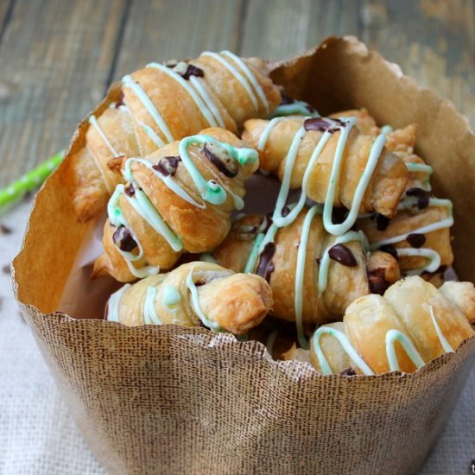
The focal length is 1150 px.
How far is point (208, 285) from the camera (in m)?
0.407
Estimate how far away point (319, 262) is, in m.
0.430
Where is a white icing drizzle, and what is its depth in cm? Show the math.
Position in the image: (123, 221)
Edge pixels: (112, 194), (142, 277)
Size in pixels = √((142 − 112)² + (277 − 194)²) = 88 px
Real size ≈ 3.3 cm
Depth = focal length × real size / size in pixels = 1150 × 3.3 / 88 = 43.1 cm
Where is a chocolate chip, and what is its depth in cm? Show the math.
Position in the image: (266, 262)
Edge pixels: (263, 277), (270, 243)
Size in pixels = √((270 − 263)² + (277 − 243)²) = 35 px
Real size ≈ 1.3 cm
Depth = focal length × real size / size in pixels = 1150 × 1.3 / 35 = 42.7 cm
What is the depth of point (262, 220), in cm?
44.6
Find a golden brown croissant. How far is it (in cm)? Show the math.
Position in the image: (163, 117)
Edge pixels: (63, 174), (263, 61)
Size in pixels = √((263 − 63)² + (174 − 61)²) = 230 px
Real size ≈ 9.1 cm
Depth = focal length × real size / size in pixels = 1150 × 9.1 / 230 = 45.5 cm
